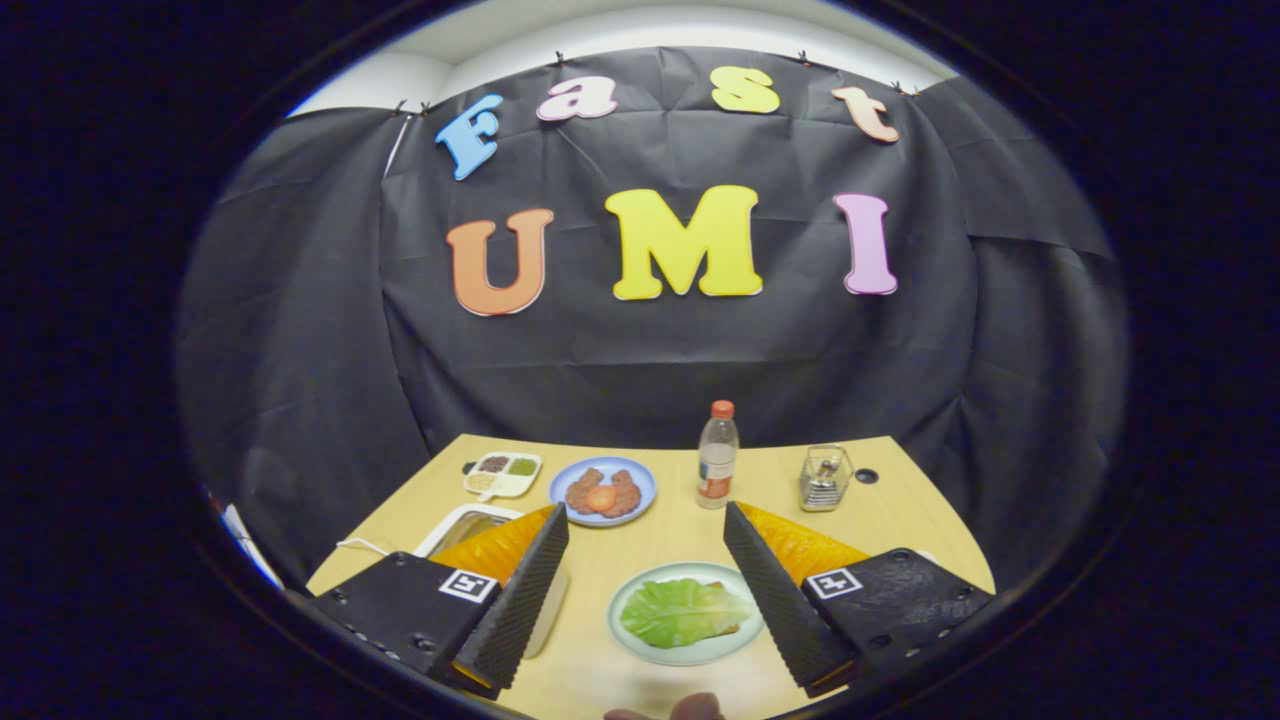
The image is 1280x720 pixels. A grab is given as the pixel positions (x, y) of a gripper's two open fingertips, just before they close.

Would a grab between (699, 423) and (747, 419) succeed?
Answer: Yes

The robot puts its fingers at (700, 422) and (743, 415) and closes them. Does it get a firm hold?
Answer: Yes

